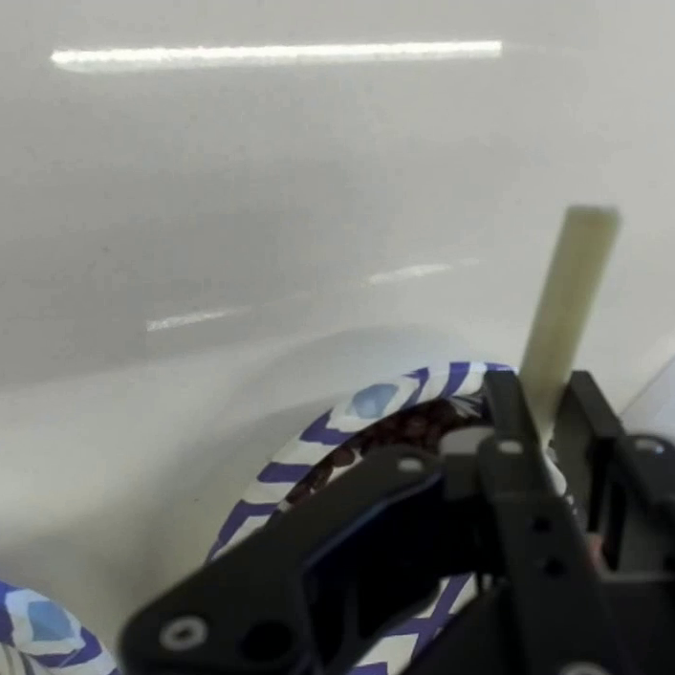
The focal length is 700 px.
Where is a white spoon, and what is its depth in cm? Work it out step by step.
Location: (571, 295)
Edge pixels: (535, 312), (585, 327)
Size in the image = √((585 − 535)² + (327 − 312)²) = 52 px
Real size ≈ 1.1 cm
Depth = focal length × real size ÷ size in the image = 700 × 1.1 ÷ 52 = 14.8 cm
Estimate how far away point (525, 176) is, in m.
0.239
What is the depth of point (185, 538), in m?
0.229
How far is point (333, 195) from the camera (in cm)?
20.6
